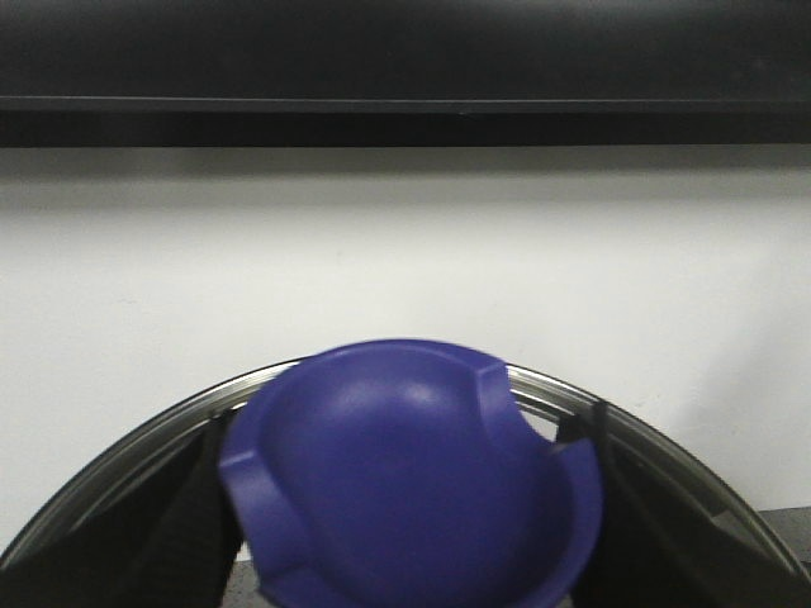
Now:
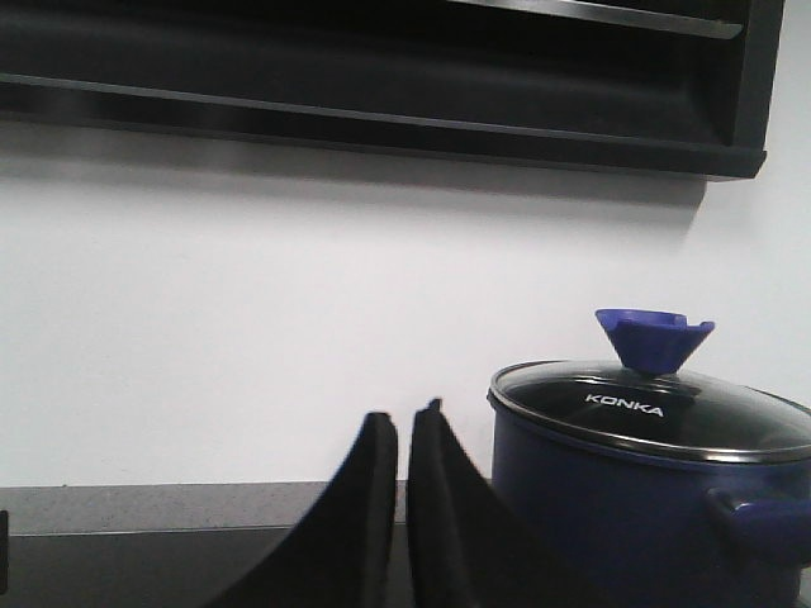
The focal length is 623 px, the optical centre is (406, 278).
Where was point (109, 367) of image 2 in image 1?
[55, 444]
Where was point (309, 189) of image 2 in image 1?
[297, 193]
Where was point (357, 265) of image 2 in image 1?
[374, 292]
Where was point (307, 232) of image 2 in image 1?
[299, 254]
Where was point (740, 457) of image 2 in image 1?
out of view
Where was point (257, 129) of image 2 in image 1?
[196, 142]
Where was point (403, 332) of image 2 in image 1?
hidden
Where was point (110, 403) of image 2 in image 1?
hidden
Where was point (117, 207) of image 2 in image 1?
[18, 242]
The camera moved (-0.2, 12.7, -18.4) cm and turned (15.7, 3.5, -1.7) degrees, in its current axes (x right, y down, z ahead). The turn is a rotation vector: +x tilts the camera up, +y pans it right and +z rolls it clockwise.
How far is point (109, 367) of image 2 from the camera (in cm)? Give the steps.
Match in image 1: (55, 444)
Lens distortion: small
With the camera's turn undone = (55, 444) rotated by (-15.7, -3.5, 1.7) degrees = (-54, 645)
Parallax in y = 645 - 367 = 278 px
Pixels from centre = 645 - 278 = 367 px
Depth = (focal length * move down - pixels from centre * move ahead) / parallax = (623 * 12.7 - 367 * (-18.4)) / 278 = (7912.1 - (-6752.8)) / 278 = 14664.9 / 278 = 52.8 cm
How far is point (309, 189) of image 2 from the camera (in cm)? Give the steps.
Match in image 1: (297, 193)
Lens distortion: small
With the camera's turn undone = (297, 193) rotated by (-15.7, -3.5, 1.7) degrees = (257, 361)
Parallax in y = 361 - 189 = 172 px
Pixels from centre = 361 - 278 = 83 px
Depth = (focal length * move down - pixels from centre * move ahead) / parallax = (623 * 12.7 - 83 * (-18.4)) / 172 = (7912.1 - (-1527.2)) / 172 = 9439.3 / 172 = 54.9 cm
